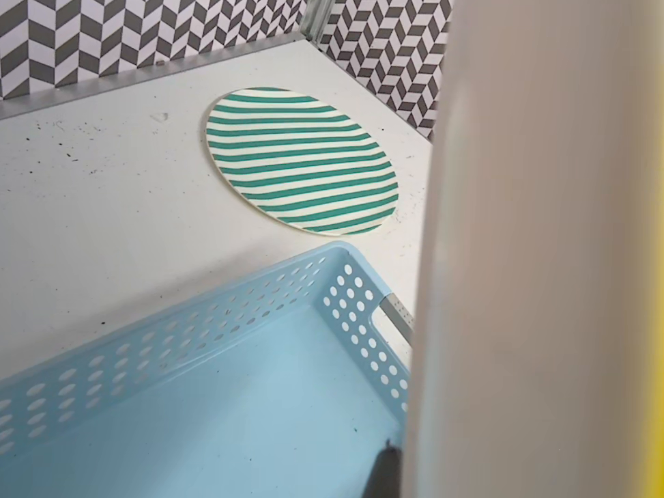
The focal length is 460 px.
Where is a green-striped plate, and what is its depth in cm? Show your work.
Location: (294, 154)
Opposite edges: (207, 117), (395, 206)
Size in pixels = √((395 − 207)² + (206 − 117)²) = 208 px
True size ≈ 26.9 cm
Depth = focal length × true size ÷ size in pixels = 460 × 26.9 ÷ 208 = 59.5 cm
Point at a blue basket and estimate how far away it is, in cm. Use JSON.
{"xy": [176, 453], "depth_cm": 32.7}
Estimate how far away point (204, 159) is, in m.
0.531
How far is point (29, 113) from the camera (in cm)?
46.0
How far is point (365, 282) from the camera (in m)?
0.409
